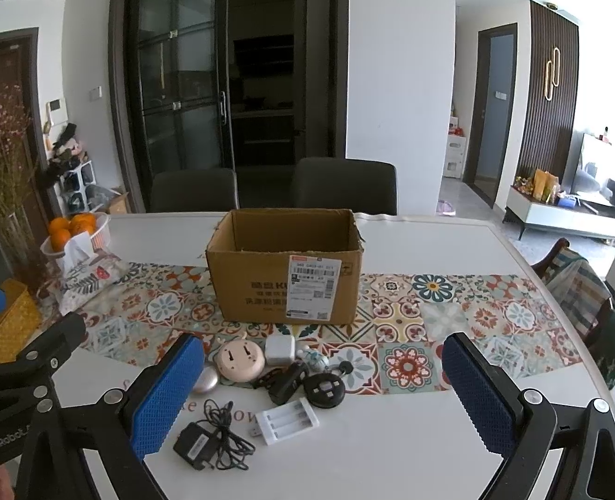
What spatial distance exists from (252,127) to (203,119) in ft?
6.138

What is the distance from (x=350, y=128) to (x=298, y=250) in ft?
3.839

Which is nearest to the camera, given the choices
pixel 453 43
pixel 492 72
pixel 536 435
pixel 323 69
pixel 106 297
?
pixel 536 435

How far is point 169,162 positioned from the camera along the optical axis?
1.820m

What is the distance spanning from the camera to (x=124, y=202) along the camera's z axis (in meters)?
1.800

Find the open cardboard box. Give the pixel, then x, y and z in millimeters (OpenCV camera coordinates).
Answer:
[285, 265], at (-32, 23, 415)

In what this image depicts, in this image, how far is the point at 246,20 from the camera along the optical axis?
8.424ft

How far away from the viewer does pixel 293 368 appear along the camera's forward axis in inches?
15.11

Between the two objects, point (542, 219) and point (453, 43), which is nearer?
point (453, 43)

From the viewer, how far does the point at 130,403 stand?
6.4 cm

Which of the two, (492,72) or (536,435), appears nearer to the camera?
(536,435)

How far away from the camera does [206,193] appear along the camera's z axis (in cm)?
93.9

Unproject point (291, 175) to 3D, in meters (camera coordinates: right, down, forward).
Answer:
(-0.203, -0.906, 3.418)

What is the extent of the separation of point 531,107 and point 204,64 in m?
2.731

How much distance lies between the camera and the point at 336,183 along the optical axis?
1001 millimetres

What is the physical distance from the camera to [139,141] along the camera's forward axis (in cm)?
169.8

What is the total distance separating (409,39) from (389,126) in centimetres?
53.5

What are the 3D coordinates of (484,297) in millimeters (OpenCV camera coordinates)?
(375, 102, 521)
